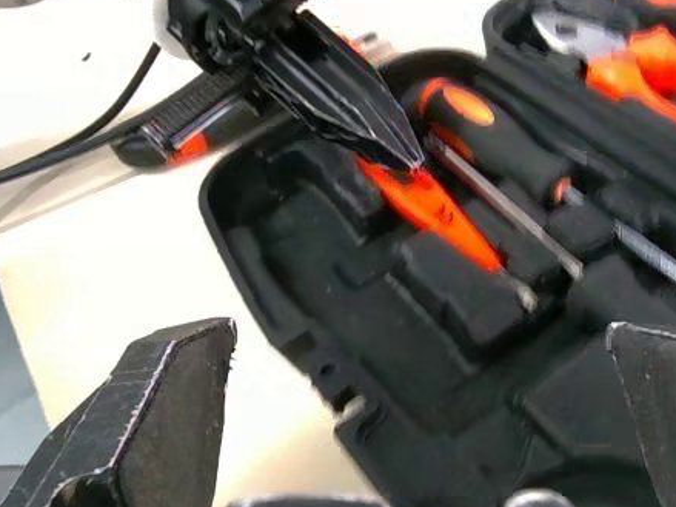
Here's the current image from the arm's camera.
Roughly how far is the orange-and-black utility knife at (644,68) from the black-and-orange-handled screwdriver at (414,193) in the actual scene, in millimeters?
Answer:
Looks like 109 millimeters.
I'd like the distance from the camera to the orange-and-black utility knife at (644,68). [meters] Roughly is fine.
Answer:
It's about 0.25 meters away.
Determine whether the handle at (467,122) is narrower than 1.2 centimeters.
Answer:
No
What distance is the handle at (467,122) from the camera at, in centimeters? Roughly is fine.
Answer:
25 centimeters or so.
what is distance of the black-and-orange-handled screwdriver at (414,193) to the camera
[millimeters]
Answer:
That's 234 millimeters.
